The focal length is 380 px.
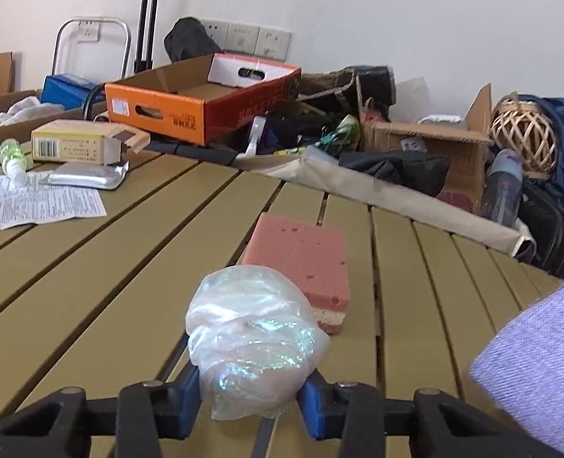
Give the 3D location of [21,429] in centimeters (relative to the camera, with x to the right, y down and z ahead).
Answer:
(-6.2, 4.7, 6.4)

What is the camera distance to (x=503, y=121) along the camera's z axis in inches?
32.31

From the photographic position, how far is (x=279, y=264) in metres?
0.25

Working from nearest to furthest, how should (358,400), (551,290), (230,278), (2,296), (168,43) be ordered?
(358,400) → (230,278) → (2,296) → (551,290) → (168,43)

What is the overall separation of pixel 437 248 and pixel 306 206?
0.17 meters

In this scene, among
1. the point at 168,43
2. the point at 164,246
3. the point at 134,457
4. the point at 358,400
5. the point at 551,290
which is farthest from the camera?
the point at 168,43

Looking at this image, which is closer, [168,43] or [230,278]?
[230,278]

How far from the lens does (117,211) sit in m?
0.34

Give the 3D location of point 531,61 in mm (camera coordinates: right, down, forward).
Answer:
(723, -507, 829)

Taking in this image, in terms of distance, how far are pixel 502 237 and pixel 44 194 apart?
61.3 cm

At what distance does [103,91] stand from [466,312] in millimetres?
684

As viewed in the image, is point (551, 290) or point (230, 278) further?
point (551, 290)

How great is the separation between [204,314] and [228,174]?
0.38 metres

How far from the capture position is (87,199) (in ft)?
1.14

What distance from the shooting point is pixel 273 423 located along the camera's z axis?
16.8 centimetres

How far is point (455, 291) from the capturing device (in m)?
0.34

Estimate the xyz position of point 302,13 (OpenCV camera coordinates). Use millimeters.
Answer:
(67, -593, 907)

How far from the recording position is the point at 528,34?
80.1 centimetres

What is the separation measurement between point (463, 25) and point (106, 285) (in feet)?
3.49

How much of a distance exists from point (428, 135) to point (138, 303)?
50.8cm

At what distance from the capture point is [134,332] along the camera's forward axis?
0.20m

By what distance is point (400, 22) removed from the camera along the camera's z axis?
2.863 ft

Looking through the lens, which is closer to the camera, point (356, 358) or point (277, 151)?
point (356, 358)
